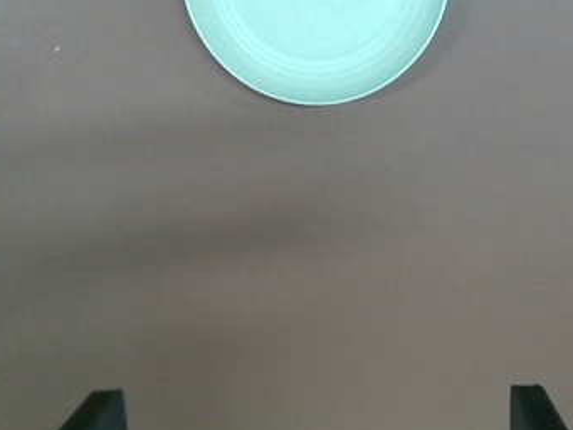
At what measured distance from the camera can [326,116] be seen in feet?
1.922

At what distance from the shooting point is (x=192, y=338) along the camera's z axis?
26.41 inches

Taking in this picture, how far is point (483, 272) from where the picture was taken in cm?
61.6

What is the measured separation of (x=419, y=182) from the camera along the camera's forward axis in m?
0.595

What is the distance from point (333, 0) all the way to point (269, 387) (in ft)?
1.263

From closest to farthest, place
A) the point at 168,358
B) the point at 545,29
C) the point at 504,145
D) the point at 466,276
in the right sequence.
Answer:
the point at 545,29, the point at 504,145, the point at 466,276, the point at 168,358

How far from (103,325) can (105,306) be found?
2.0 centimetres

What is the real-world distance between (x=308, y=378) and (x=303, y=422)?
5.1 cm

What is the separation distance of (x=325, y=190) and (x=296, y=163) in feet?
0.120

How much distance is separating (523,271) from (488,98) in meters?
0.173

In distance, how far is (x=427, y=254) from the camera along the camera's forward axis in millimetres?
617

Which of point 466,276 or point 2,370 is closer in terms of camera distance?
point 466,276

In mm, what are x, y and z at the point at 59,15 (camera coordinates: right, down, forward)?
(-199, -177, 586)

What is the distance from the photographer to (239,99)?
59.0 cm

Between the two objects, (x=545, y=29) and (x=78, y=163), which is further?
(x=78, y=163)

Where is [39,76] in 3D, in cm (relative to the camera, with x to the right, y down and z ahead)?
(-22.1, -12.6, 60.5)

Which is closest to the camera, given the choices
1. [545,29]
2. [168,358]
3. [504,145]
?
[545,29]

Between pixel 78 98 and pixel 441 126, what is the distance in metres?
0.331

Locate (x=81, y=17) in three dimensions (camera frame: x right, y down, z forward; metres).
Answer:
(-0.180, -0.175, 0.584)

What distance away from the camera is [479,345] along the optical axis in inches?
25.19

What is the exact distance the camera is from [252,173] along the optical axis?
61.1cm

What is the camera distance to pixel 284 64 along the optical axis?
568 millimetres

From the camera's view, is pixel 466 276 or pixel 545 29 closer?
pixel 545 29
